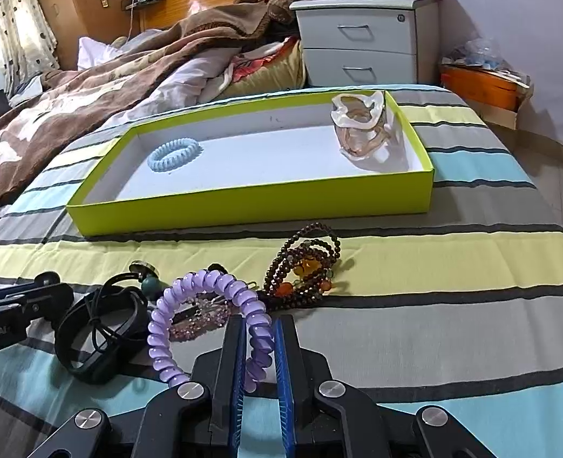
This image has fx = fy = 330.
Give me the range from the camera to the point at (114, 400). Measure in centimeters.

Around 14 cm

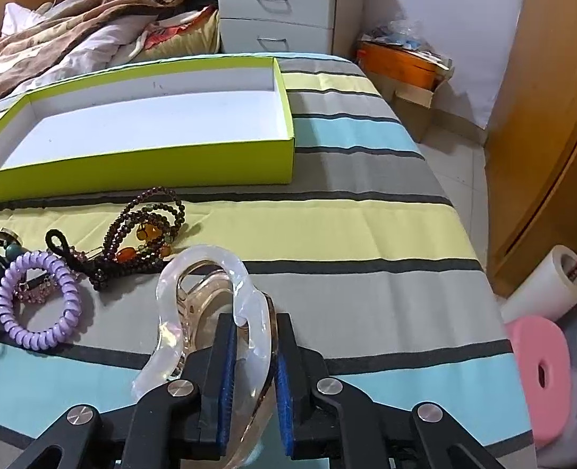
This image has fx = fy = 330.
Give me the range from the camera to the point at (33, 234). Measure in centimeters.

Around 17 cm

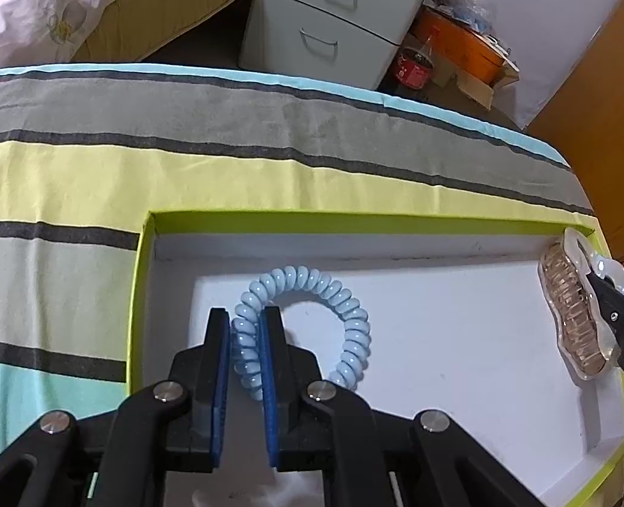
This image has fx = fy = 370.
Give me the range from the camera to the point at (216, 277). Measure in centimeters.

Around 14 cm

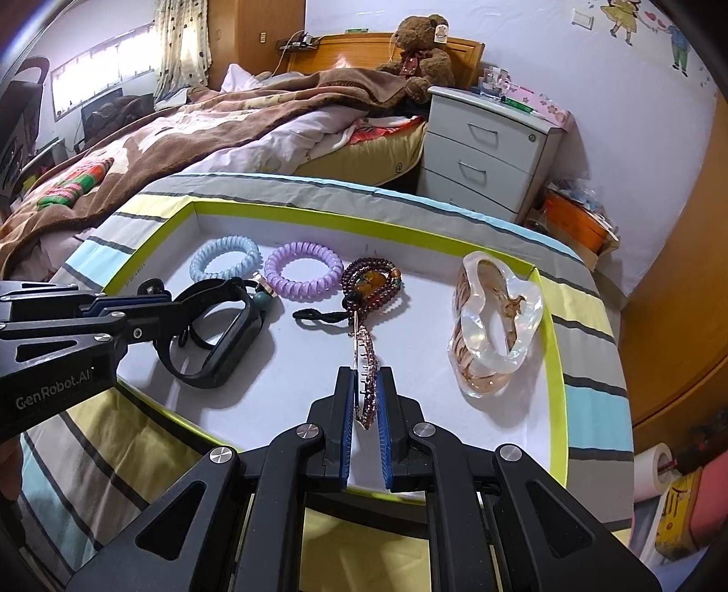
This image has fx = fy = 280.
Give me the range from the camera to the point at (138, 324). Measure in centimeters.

Around 10 cm

